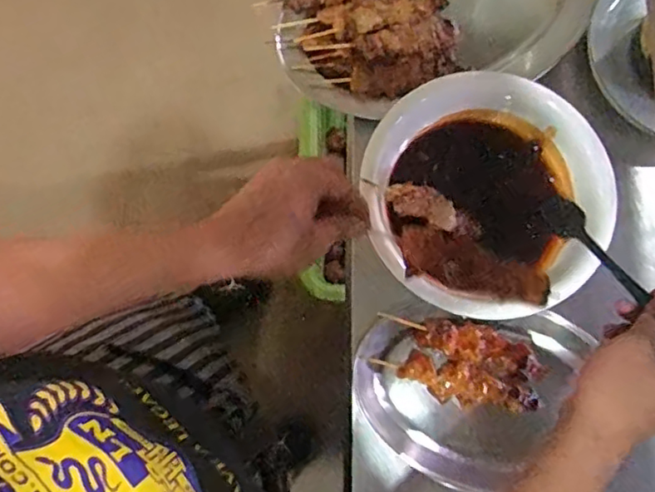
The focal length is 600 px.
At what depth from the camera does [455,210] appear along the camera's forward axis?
2.088ft

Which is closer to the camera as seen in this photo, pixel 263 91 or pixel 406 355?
pixel 406 355

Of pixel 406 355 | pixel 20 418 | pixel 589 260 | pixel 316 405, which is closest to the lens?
pixel 20 418

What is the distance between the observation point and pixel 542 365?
63.1 centimetres

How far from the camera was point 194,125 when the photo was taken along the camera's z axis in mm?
1686

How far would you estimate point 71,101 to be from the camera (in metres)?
1.689

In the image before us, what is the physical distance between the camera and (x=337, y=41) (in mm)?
685

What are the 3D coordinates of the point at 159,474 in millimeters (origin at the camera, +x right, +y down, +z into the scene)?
(-90, 122, 320)

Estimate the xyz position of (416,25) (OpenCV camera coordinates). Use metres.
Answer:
(0.100, -0.249, 0.678)

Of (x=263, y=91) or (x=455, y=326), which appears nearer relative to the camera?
(x=455, y=326)

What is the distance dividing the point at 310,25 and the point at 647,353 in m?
0.502

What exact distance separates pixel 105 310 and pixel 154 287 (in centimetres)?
3.5

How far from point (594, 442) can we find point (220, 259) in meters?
0.276

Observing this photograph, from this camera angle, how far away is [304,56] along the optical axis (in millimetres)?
700

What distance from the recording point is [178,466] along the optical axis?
1.110ft

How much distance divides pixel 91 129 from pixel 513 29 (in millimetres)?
1294

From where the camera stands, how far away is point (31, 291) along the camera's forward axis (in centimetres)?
38.1

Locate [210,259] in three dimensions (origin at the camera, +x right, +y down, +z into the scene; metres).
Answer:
(-0.081, 0.010, 0.416)

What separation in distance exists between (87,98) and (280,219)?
58.47 inches

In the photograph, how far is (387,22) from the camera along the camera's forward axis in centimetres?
68.7

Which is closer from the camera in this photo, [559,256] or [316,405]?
[559,256]

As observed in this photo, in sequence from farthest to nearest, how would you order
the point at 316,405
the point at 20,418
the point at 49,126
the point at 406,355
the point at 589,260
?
the point at 49,126, the point at 316,405, the point at 406,355, the point at 589,260, the point at 20,418

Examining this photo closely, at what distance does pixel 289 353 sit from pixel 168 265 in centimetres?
101.2
